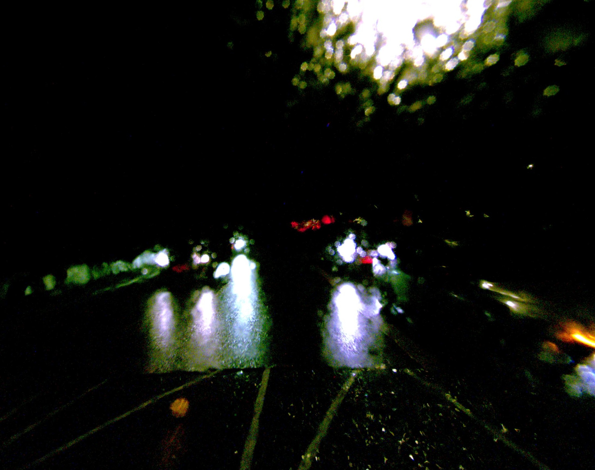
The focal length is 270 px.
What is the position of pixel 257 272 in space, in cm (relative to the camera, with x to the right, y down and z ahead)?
(-167, 155, 1087)

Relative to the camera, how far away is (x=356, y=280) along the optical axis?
8.87 m

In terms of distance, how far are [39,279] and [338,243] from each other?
8902 mm

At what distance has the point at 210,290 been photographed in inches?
300

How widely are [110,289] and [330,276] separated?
6.99 m

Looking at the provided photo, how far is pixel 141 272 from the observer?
10.3 meters

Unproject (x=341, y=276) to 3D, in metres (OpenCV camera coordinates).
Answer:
(1.49, 1.46, 9.46)

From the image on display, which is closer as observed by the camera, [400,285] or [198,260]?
[400,285]

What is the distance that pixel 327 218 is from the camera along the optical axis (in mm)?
31707

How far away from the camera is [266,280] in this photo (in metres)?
9.19

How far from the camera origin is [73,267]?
712cm

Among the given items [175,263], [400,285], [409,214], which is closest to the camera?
[400,285]

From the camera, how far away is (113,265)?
29.7 ft

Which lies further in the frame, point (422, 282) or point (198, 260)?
point (198, 260)

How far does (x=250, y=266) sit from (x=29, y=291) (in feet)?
26.6

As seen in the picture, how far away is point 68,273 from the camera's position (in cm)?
690

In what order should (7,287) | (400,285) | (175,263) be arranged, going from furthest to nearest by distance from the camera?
(175,263)
(7,287)
(400,285)

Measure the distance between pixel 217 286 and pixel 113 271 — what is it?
13.6ft

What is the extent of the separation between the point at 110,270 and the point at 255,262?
23.2 feet

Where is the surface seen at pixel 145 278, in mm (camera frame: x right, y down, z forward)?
(-5587, 1602, 9285)

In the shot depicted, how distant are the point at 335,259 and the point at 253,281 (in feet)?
9.52

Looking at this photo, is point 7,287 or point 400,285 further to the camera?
point 7,287

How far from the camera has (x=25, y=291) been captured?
558cm
